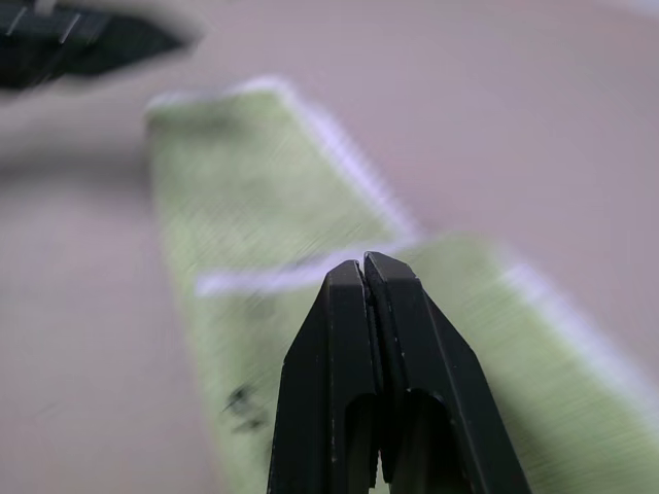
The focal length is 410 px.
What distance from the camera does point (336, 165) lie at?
0.758 ft

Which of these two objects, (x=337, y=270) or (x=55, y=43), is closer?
(x=337, y=270)

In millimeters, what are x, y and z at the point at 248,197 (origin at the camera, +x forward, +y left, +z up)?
(209, 39, 25)

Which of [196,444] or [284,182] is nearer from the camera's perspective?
[196,444]

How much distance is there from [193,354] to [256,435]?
41 mm

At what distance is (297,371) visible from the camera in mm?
65

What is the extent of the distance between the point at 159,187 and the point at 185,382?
0.390 feet

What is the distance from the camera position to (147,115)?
10.70 inches

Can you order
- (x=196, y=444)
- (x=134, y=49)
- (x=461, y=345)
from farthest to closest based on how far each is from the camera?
(x=134, y=49) > (x=196, y=444) > (x=461, y=345)

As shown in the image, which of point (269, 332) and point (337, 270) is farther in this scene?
point (269, 332)

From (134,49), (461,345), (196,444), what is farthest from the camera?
(134,49)

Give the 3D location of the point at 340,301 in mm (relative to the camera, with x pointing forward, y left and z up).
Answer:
(73, -3, -10)

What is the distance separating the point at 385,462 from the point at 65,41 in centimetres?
19.8

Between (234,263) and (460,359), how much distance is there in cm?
12.8

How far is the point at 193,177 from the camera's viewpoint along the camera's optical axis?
223mm

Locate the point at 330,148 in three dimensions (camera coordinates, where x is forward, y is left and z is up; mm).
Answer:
(242, -4, 58)

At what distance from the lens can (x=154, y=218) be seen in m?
0.203

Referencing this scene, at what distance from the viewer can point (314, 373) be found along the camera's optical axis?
6.4 centimetres

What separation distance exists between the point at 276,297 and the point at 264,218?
5.0cm

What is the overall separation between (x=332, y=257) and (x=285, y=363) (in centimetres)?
11.3

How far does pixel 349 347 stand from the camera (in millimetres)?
65

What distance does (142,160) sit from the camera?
0.783 feet

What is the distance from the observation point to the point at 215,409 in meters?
0.133
